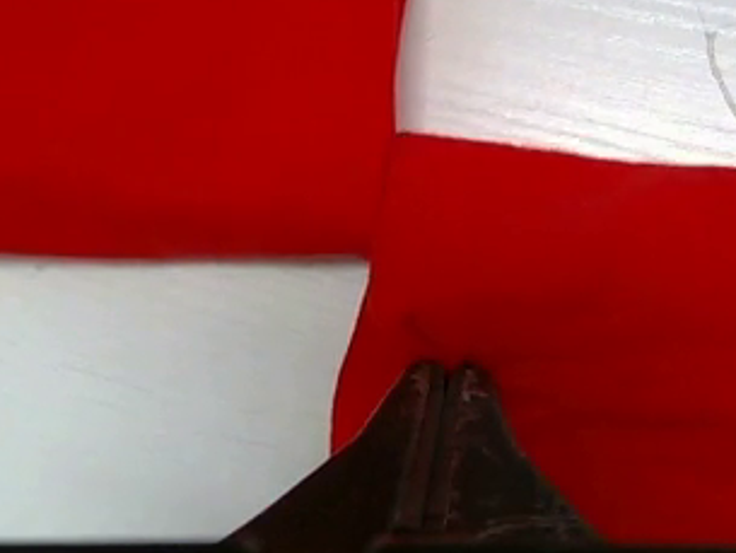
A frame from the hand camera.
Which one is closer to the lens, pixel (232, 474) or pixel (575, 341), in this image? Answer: pixel (575, 341)
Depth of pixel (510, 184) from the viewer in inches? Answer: approximately 7.8 inches
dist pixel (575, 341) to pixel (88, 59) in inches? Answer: approximately 4.5 inches
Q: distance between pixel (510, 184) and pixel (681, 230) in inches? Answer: approximately 1.5 inches
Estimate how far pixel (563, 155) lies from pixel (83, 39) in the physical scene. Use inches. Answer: approximately 4.0 inches
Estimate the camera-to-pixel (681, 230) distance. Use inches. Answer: approximately 7.2 inches
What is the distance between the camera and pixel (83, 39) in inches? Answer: approximately 7.9 inches
